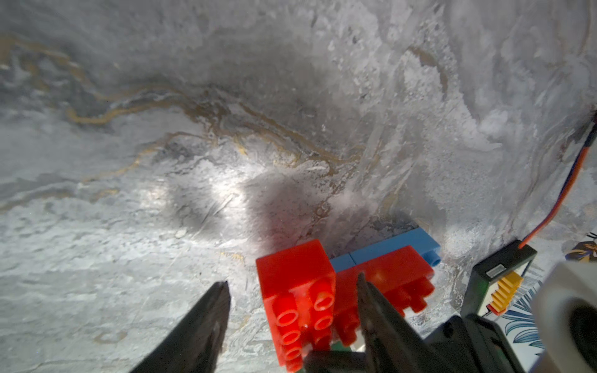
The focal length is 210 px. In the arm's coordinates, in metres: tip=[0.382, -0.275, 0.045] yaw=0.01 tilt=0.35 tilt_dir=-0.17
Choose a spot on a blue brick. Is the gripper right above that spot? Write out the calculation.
Blue brick: pixel (403, 240)
Spot straight below the gripper: (294, 294)
Gap right in the image ≈ 0.091 m
Gap up in the image ≈ -0.022 m (measured parallel to the ground, though from here the point appears above the landing spot)
Image right, in the arm's axes = (cos(yaw), sin(yaw)) = (cos(0.01), sin(0.01)) = (1.000, 0.010)
Image up, in the arm's axes = (-sin(yaw), cos(yaw)) = (-0.010, 1.000)
Move = gap right · image right + gap up · image up = 0.091 · (1.000, 0.010) + (-0.022) · (-0.010, 1.000) = (0.091, -0.021) m
Target = tip + move = (0.382, -0.275) + (0.091, -0.021) = (0.473, -0.296) m
Length of the move = √(0.091² + (-0.021)²) = 0.093 m
Lined up (within 0.02 m)? 0.093 ≥ 0.02, so no
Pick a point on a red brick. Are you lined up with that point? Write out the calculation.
Red brick: pixel (296, 291)
Spot straight below the gripper: (294, 294)
Gap right in the image ≈ 0.001 m
Gap up in the image ≈ 0.002 m
Image right, in the arm's axes = (cos(yaw), sin(yaw)) = (cos(0.01), sin(0.01)) = (1.000, 0.010)
Image up, in the arm's axes = (-sin(yaw), cos(yaw)) = (-0.010, 1.000)
Move = gap right · image right + gap up · image up = 0.001 · (1.000, 0.010) + 0.002 · (-0.010, 1.000) = (0.001, 0.002) m
Target = tip + move = (0.382, -0.275) + (0.001, 0.002) = (0.383, -0.273) m
Length of the move = √(0.001² + 0.002²) = 0.002 m
Lined up (within 0.02 m)? 0.002 < 0.02, so yes
